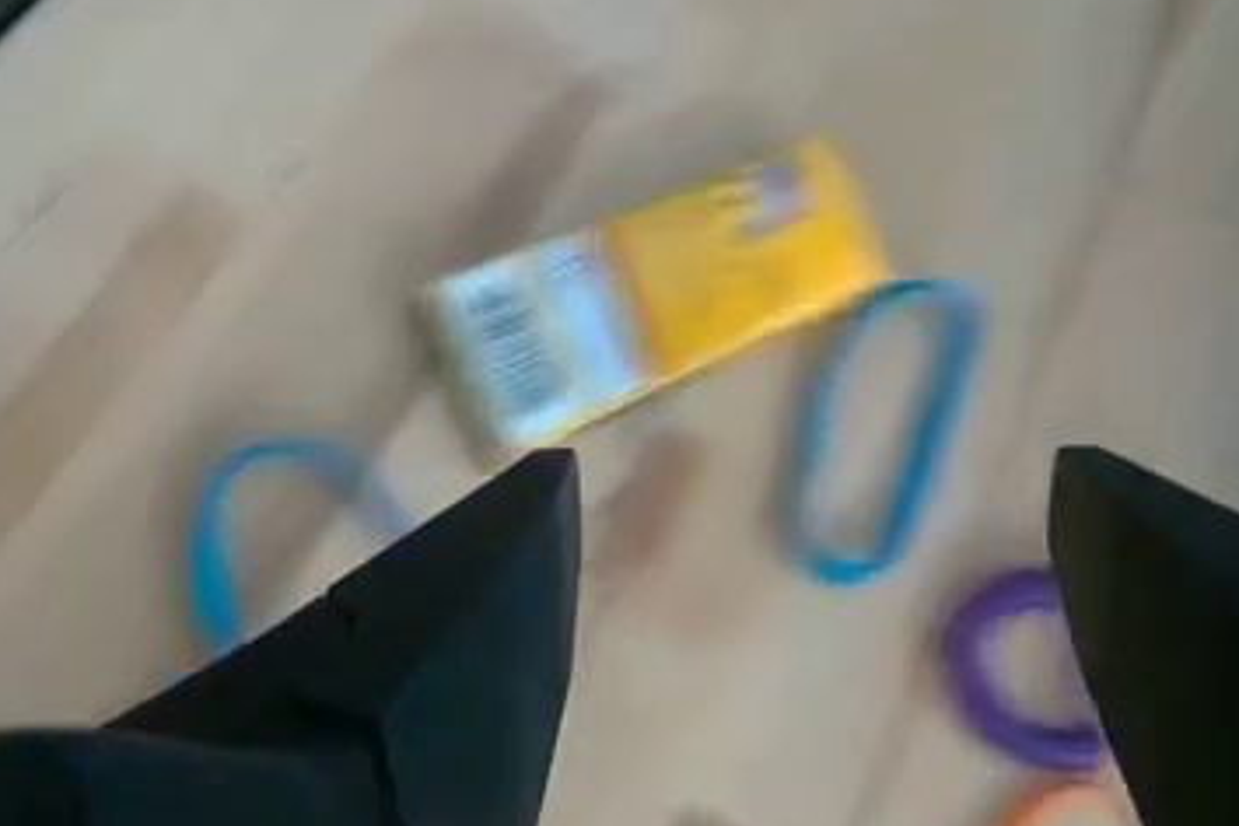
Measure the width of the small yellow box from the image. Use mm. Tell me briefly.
Best guess: 34 millimeters.

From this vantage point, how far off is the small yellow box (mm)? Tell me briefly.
222 millimeters or so.

